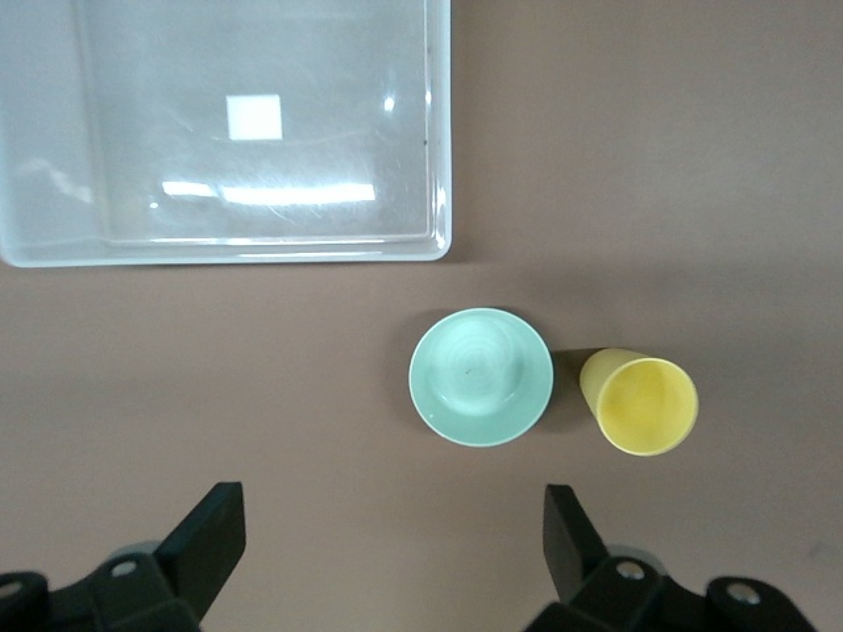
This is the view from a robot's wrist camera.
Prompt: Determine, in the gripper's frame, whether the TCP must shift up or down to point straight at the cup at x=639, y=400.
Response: down

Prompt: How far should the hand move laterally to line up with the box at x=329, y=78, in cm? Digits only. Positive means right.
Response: -7.0

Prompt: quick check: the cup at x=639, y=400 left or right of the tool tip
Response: right

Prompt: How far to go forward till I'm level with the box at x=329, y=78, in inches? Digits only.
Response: 11.1

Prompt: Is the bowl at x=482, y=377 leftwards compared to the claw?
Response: No

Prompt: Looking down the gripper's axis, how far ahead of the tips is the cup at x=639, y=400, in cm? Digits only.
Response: 28.1

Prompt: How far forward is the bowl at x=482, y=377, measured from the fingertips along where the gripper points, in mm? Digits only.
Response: 302

